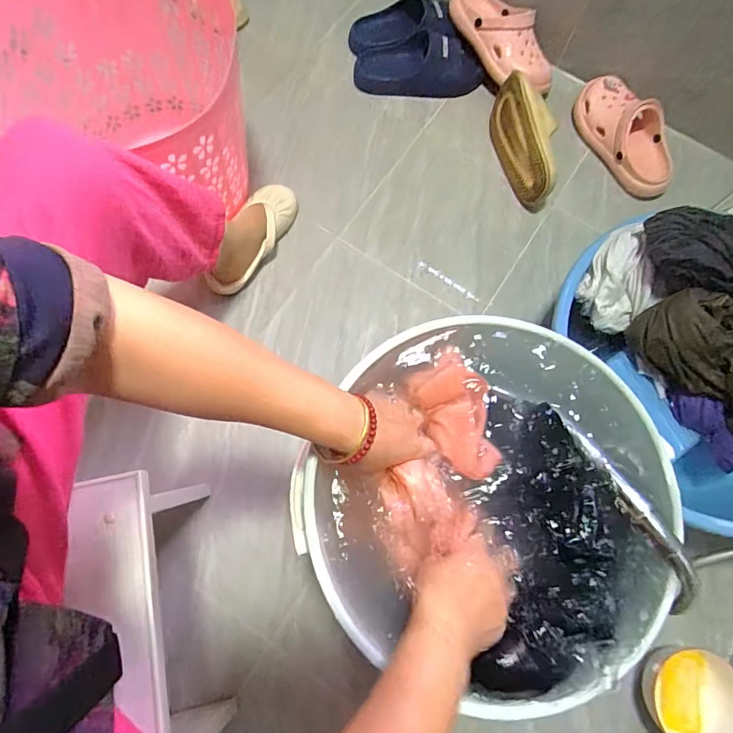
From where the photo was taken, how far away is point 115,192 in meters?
0.434

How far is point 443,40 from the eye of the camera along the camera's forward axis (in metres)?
0.980

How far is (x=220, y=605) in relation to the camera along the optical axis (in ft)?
2.314

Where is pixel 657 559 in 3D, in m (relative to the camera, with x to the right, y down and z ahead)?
(0.255, 0.170, 0.402)

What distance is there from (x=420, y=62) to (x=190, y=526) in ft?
3.362

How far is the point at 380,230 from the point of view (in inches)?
35.42

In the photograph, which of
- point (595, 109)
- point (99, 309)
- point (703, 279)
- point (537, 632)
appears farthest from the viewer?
point (595, 109)

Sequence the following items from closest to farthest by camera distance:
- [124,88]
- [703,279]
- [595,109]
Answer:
[703,279]
[124,88]
[595,109]

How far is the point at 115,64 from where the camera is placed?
80.5 centimetres

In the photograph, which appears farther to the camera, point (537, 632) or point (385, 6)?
point (385, 6)

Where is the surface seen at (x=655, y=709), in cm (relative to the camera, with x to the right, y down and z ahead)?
(41.2, 49.0, 65.4)

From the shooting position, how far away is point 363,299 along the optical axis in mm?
865

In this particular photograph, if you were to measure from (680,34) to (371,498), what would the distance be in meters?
1.082

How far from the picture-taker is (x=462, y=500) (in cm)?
42.4

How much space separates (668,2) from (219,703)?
1420 millimetres

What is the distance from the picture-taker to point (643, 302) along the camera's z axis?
66.5 cm

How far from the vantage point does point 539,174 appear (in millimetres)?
886

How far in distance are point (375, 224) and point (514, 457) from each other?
61.1 cm

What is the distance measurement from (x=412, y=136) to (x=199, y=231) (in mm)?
589

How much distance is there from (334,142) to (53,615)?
921mm

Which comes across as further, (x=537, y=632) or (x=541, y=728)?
(x=541, y=728)

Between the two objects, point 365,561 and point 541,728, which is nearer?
point 365,561

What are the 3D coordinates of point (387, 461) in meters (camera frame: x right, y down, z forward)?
(0.019, 0.088, 0.422)
